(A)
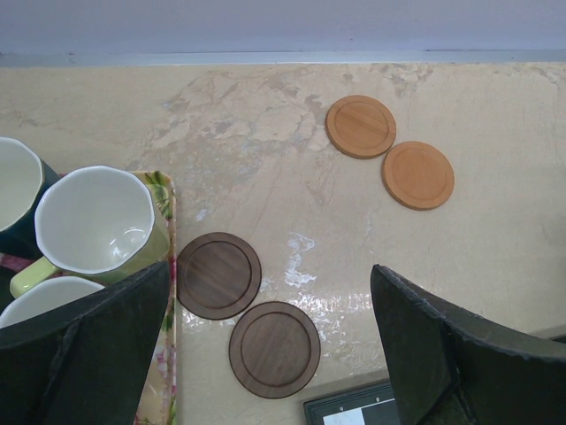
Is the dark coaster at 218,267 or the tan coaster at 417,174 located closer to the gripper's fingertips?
the dark coaster
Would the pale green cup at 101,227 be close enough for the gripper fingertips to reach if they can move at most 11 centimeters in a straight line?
nope
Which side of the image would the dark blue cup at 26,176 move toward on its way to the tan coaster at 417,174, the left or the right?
right
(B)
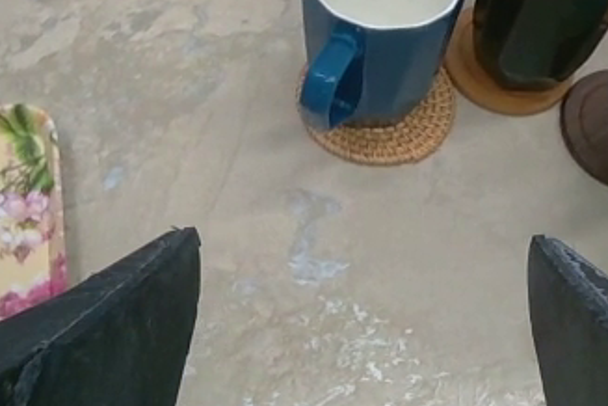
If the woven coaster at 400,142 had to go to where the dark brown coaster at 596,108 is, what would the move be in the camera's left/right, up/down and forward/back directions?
right 12.6 centimeters, then up 2.1 centimeters, then forward 3.1 centimeters
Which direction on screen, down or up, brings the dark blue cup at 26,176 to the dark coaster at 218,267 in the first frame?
down
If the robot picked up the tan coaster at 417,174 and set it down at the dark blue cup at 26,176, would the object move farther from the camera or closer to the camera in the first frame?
closer
